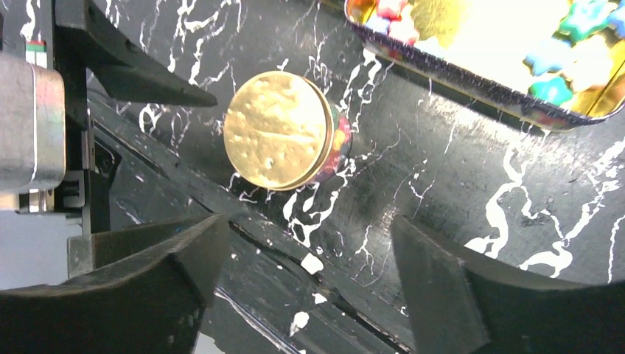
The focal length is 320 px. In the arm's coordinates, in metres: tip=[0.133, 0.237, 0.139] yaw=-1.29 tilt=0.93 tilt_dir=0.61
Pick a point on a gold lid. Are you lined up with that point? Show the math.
Gold lid: pixel (276, 125)
Where the gripper would land, going straight down: (370, 200)
Error right in the picture: about -0.049 m
Error up in the picture: about 0.057 m
Picture right, in the arm's axes = (cos(yaw), sin(yaw)) = (cos(-1.29), sin(-1.29)) = (0.277, -0.961)
Picture up, in the arm's axes = (-sin(yaw), cos(yaw)) = (0.961, 0.277)
Move = error right * picture right + error up * picture up = -0.049 * (0.277, -0.961) + 0.057 * (0.961, 0.277) = (0.041, 0.063) m
New position = tip + move = (0.133, 0.237) + (0.041, 0.063) = (0.174, 0.300) m
Distance to move = sqrt(0.041^2 + 0.063^2) = 0.075 m
Lined up (within 0.02 m)? 0.075 >= 0.02, so no
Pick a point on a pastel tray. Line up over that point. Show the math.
Pastel tray: pixel (511, 35)
Where the gripper would land, going straight down: (370, 200)
Error right in the picture: about 0.102 m
Error up in the picture: about 0.119 m
Picture right, in the arm's axes = (cos(yaw), sin(yaw)) = (cos(-1.29), sin(-1.29)) = (0.277, -0.961)
Picture up, in the arm's axes = (-sin(yaw), cos(yaw)) = (0.961, 0.277)
Move = error right * picture right + error up * picture up = 0.102 * (0.277, -0.961) + 0.119 * (0.961, 0.277) = (0.143, -0.065) m
New position = tip + move = (0.133, 0.237) + (0.143, -0.065) = (0.276, 0.172) m
Distance to move = sqrt(0.143^2 + (-0.065)^2) = 0.157 m
Lined up before the move (within 0.02 m)? 0.157 >= 0.02, so no
